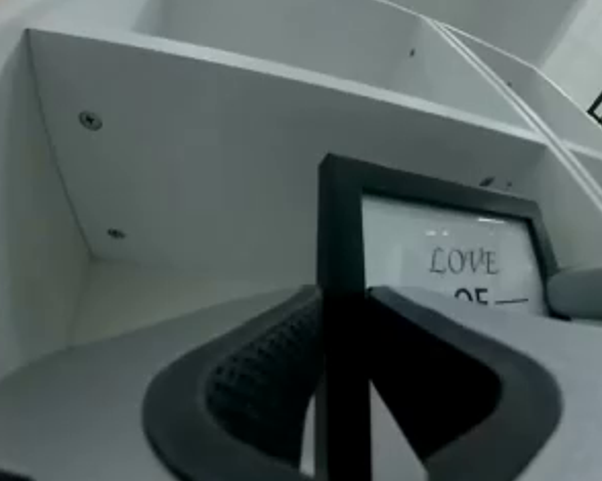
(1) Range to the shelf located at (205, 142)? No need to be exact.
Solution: About 18 centimeters from the camera.
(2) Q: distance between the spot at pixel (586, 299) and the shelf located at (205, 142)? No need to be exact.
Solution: I'd say 22 centimeters.
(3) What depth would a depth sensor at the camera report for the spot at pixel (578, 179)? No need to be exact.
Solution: It's roughly 19 centimeters from the lens.
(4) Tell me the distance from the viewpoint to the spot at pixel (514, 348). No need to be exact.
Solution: I'd estimate 7 centimeters.
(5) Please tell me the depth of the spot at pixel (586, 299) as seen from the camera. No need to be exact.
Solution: The depth is 12 centimeters.
